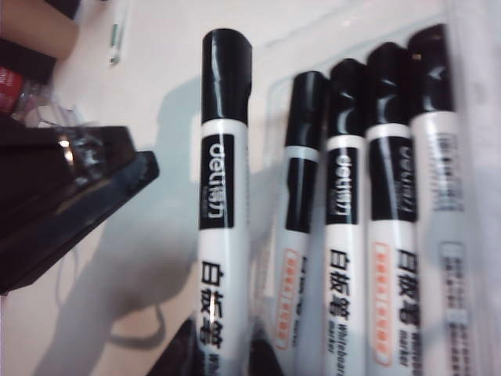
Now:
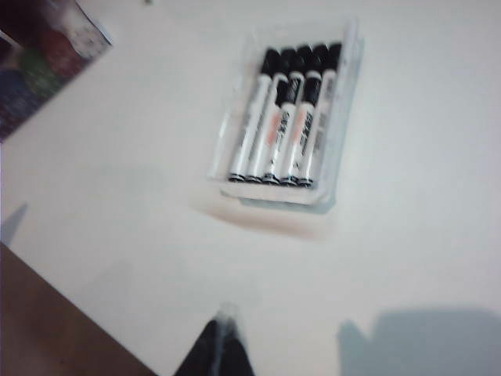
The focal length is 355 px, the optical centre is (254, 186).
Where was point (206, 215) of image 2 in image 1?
out of view
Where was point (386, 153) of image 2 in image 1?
out of view
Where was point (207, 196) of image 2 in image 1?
out of view
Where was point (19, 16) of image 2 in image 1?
out of view
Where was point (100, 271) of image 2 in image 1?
out of view
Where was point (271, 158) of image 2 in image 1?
out of view
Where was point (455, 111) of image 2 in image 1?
out of view
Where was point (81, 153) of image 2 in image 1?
[64, 317]
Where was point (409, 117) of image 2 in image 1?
out of view
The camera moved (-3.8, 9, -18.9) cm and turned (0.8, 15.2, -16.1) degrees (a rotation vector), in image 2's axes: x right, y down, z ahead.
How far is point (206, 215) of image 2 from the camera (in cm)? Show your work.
Match in image 1: out of view, so can't triangulate
Estimated depth ~ 31.8 cm
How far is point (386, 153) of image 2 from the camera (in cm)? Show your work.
Match in image 1: out of view, so can't triangulate
Estimated depth ~ 28.0 cm
